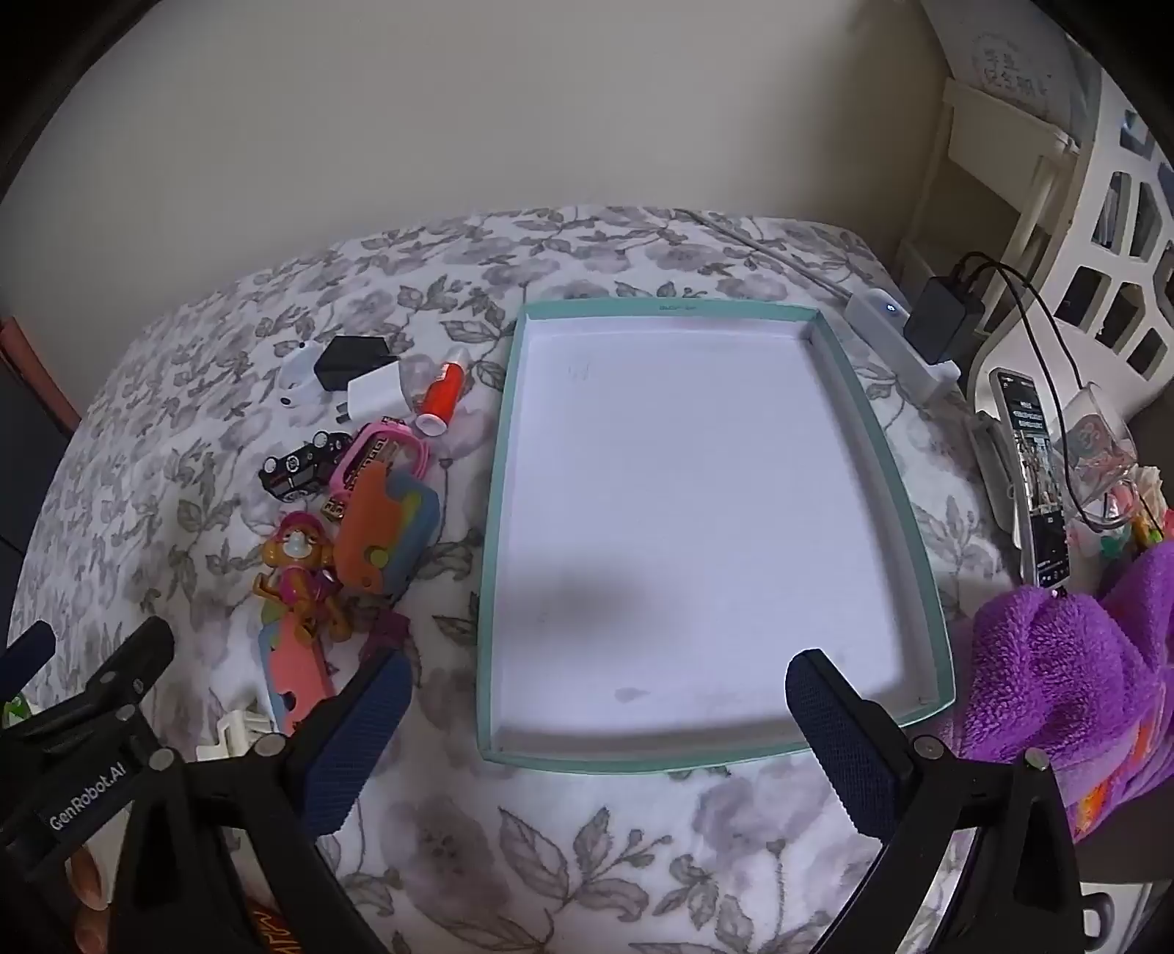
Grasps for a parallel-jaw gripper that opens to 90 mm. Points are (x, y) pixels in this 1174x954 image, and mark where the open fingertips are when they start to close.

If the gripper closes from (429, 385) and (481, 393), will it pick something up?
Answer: Yes

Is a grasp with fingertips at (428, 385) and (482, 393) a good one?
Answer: Yes

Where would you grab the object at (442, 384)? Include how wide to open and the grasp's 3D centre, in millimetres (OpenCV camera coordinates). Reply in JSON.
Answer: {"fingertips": [[428, 382], [474, 419]], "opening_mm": 60, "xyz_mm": [-100, -81, 292]}

